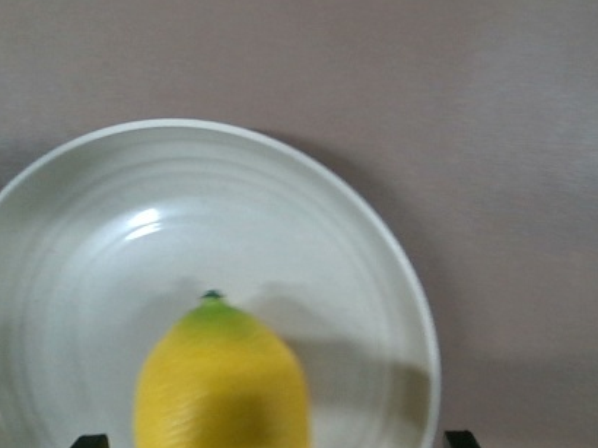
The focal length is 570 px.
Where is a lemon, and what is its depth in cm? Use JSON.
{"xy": [222, 396], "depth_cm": 17.7}
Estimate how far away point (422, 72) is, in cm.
22.2
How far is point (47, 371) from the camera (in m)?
0.237
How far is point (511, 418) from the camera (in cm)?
23.5
